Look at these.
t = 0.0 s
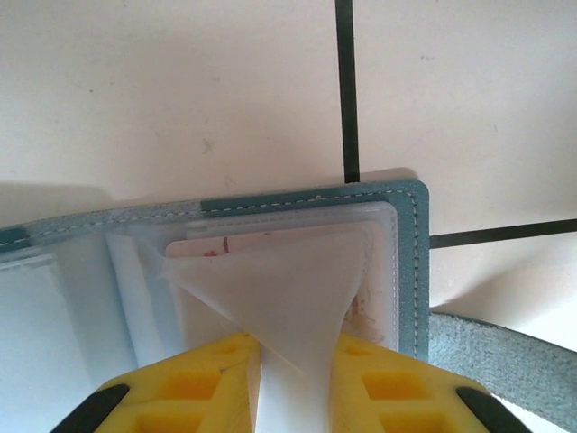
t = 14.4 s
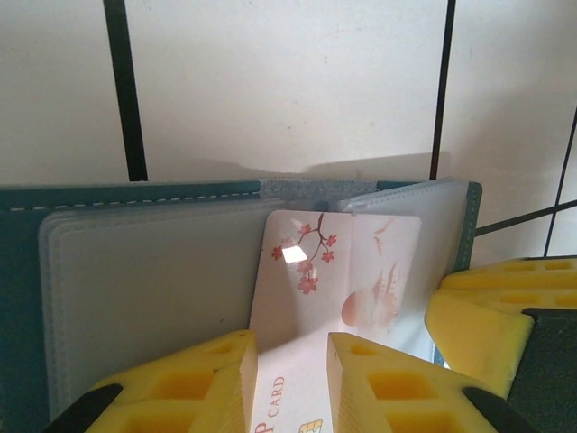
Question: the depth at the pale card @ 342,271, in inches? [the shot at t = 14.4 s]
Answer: 3.9

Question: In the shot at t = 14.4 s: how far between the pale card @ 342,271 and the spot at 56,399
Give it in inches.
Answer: 2.9

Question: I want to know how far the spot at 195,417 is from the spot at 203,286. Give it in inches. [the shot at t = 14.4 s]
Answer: 1.3

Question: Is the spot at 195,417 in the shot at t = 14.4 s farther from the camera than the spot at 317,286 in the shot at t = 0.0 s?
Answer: No

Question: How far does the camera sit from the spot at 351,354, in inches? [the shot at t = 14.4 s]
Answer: 3.0

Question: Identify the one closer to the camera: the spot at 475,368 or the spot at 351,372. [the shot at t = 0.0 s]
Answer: spot at 351,372

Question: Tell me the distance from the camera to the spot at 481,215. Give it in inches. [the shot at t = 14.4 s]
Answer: 6.0

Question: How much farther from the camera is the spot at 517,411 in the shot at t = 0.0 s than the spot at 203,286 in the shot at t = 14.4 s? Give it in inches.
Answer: 1.2

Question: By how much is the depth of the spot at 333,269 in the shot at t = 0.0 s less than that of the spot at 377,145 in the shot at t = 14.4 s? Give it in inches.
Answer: 0.9

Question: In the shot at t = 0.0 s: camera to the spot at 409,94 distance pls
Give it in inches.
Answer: 3.4

